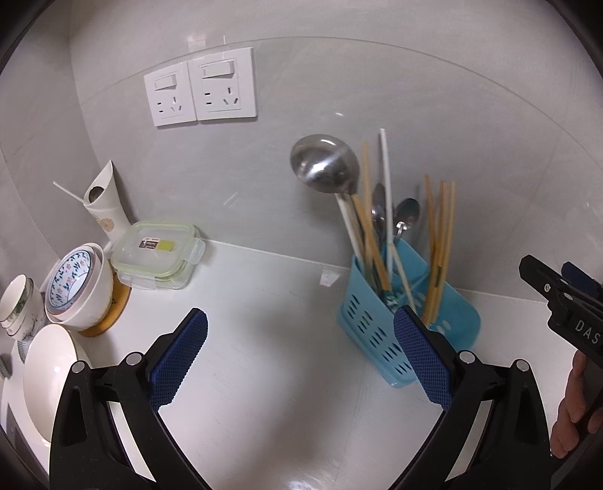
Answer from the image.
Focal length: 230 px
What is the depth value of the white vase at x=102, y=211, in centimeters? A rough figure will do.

34

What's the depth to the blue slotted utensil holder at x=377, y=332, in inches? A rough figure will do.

9

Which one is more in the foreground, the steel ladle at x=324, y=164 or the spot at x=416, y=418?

steel ladle at x=324, y=164

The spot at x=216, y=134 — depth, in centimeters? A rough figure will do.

27

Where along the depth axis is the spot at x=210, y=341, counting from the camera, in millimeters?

306

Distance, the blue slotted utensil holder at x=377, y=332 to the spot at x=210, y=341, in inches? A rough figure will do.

9

